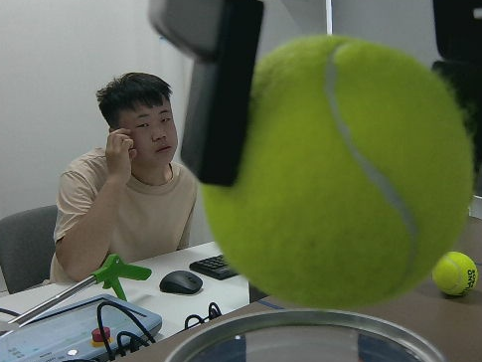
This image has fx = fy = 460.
**Question:** Let me know the depth of the ball seen at (343, 207).
1) 12.1 centimetres
2) 58.0 centimetres
3) 26.5 centimetres
**Answer:** 1)

**Question:** Tell me if the ball seen at (343, 207) would slide into a 20 centimetres opening without touching the sides.
1) Yes
2) No
**Answer:** 1)

